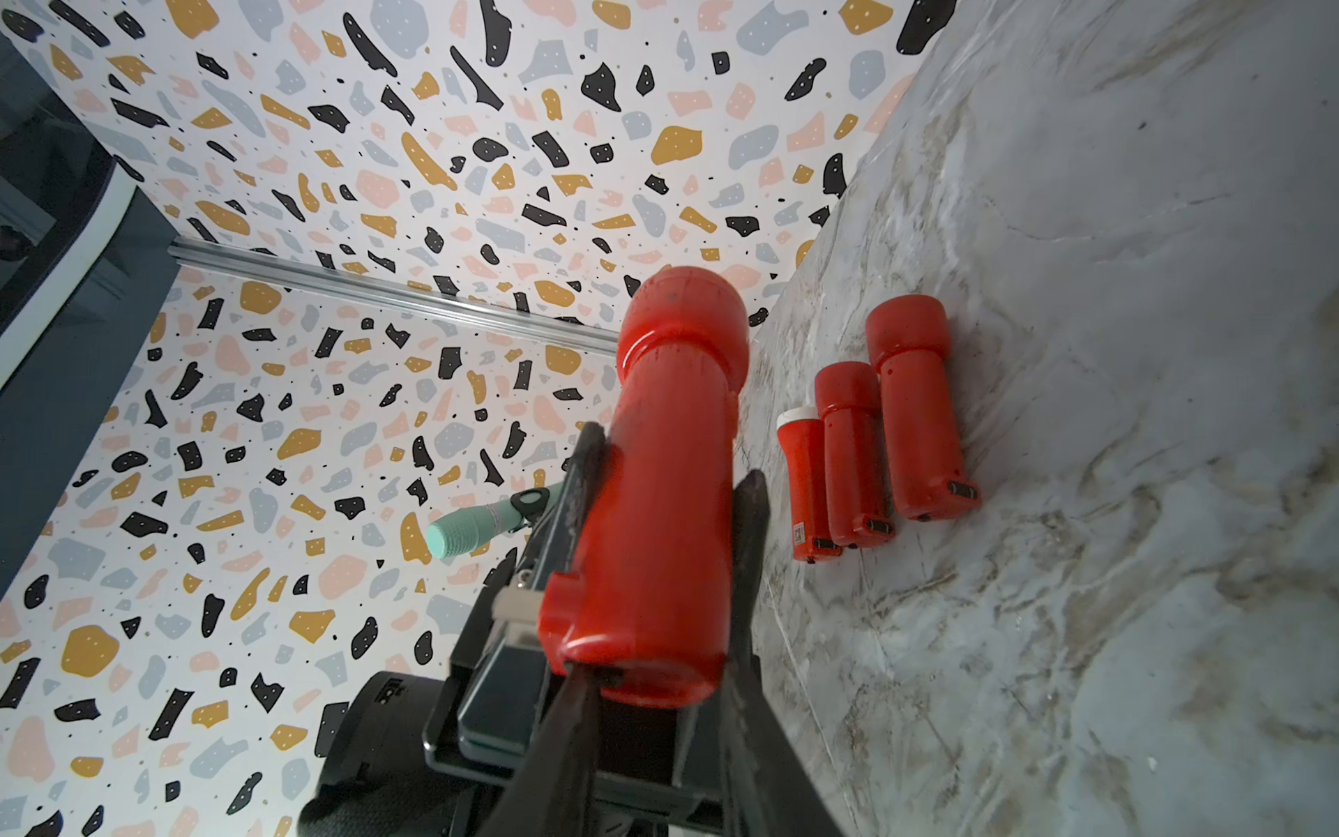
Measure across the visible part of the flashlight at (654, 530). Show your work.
Actual size ≈ 12.1 cm
Edge pixels: (619, 702), (709, 271)
Size in pixels = √((709 − 619)² + (702 − 271)²) = 440 px
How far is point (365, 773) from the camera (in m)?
0.175
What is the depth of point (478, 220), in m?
0.648
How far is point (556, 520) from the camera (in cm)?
10.7
